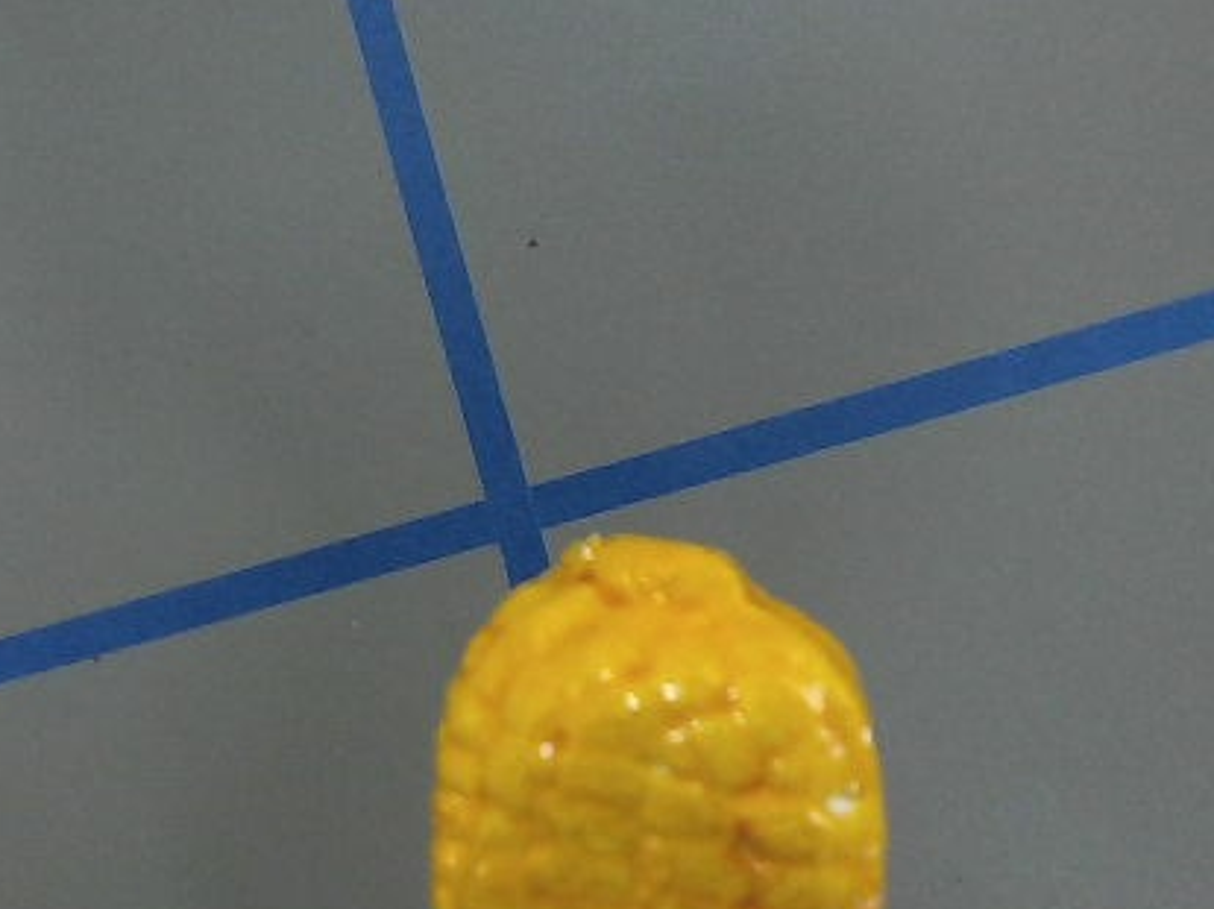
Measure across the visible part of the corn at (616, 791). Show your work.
Actual size ~ 4.6 cm
Edges: (438, 791), (881, 791)
Size in pixels = 881 - 438 = 443 px
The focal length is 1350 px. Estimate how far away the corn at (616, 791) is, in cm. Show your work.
Distance from the camera = focal length * actual size / size in pixels = 1350 * 4.6 / 443 = 14.0 cm
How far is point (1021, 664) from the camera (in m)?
0.293
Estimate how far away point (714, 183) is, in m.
0.302
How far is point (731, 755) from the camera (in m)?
0.133
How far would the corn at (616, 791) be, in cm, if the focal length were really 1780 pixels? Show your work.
Distance from the camera = focal length * actual size / size in pixels = 1780 * 4.6 / 443 = 18.5 cm
